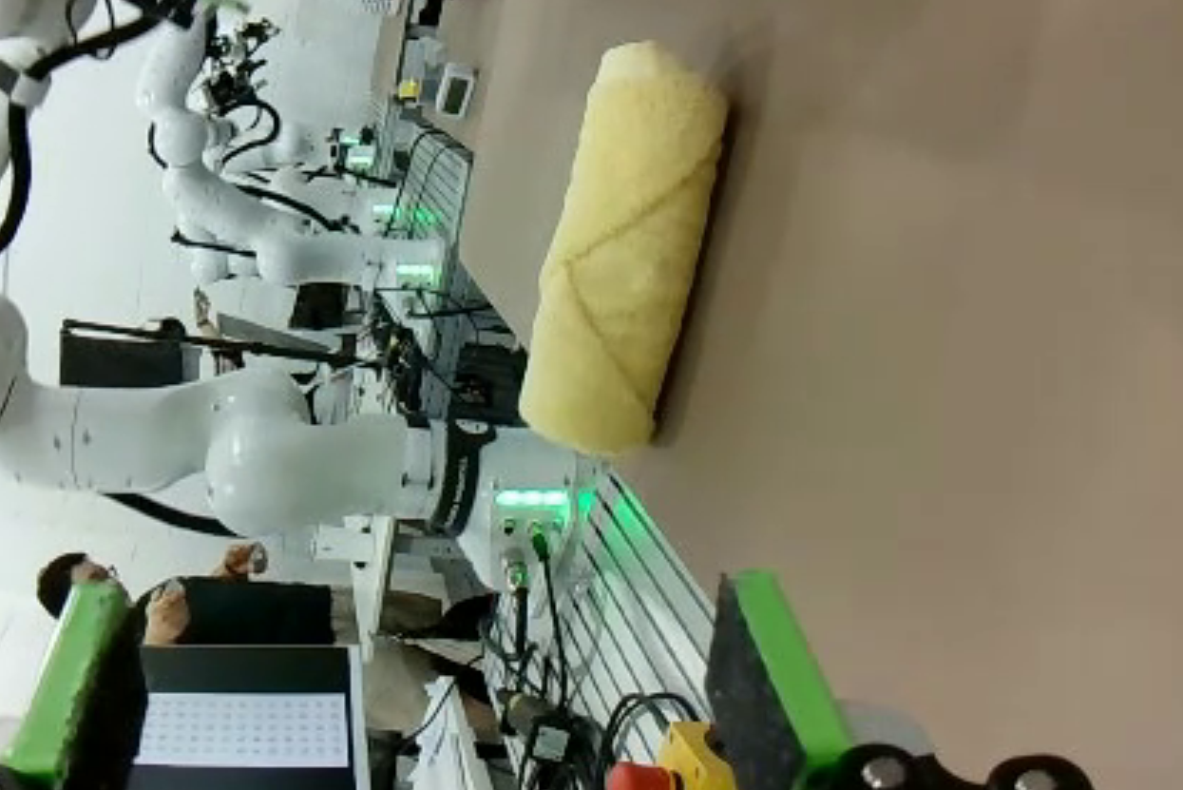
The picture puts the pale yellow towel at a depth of 54 cm.
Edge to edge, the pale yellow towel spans 8 cm.
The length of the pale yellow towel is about 23 cm.
